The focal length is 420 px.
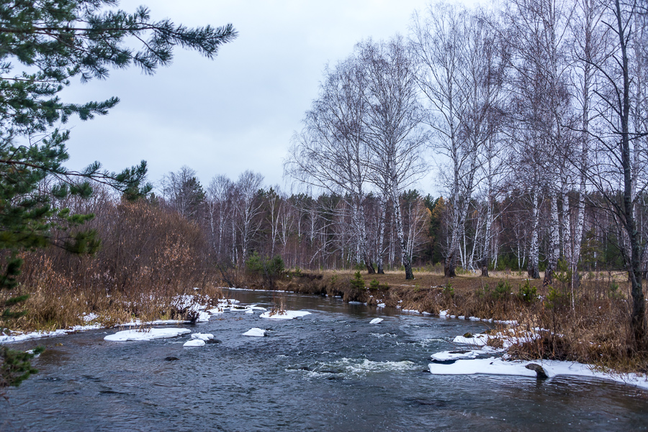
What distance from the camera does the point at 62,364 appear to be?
6996 millimetres

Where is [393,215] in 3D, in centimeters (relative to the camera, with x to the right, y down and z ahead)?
(350, -4, 2102)

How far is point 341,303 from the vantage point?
18500mm

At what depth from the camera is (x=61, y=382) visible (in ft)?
19.9

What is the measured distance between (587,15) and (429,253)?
1588 inches

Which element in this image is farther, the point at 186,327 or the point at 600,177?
the point at 186,327

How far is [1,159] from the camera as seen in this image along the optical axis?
133 inches

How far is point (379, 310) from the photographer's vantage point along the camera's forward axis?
15805 millimetres

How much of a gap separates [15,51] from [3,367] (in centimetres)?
260

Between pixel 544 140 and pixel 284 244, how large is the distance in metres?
29.0

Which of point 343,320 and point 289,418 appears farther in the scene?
point 343,320

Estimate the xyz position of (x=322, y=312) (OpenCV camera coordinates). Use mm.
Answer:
(-39, 3492, 15086)

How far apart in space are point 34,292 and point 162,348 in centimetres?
377

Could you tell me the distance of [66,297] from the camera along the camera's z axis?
34.9ft

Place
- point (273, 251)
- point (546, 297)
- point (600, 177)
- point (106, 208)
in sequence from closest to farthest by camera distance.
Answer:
point (600, 177), point (546, 297), point (106, 208), point (273, 251)

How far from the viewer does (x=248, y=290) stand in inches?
1049

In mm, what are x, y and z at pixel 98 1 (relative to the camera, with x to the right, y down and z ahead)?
(-2251, -2146, 4156)

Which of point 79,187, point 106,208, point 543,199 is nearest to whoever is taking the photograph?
point 79,187

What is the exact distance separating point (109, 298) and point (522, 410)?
1156cm

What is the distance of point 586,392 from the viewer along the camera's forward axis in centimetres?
570

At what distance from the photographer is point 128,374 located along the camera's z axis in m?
6.66

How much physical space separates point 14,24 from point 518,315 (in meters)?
10.1
